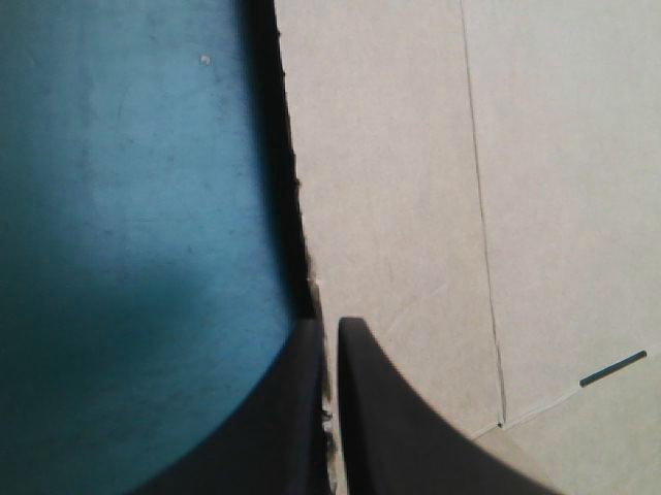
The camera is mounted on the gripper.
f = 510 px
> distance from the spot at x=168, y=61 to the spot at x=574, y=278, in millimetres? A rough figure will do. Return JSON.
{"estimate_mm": 228}
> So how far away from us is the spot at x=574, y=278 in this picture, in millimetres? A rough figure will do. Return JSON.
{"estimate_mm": 275}
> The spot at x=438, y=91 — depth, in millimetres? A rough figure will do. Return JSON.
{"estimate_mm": 231}
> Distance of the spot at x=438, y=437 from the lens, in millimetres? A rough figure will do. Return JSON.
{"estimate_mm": 71}
